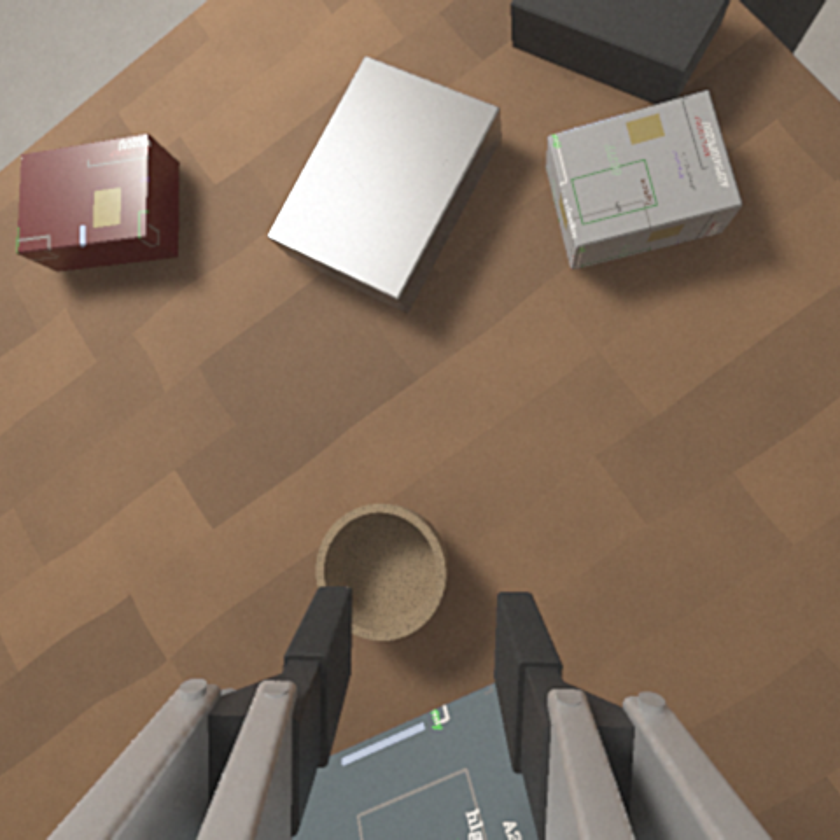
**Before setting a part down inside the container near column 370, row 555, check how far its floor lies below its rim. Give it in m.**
0.021m

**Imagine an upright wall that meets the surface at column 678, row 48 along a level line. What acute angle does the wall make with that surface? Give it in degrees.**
90 degrees

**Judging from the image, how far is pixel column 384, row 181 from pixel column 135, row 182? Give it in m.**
0.128m

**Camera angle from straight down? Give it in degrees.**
13 degrees

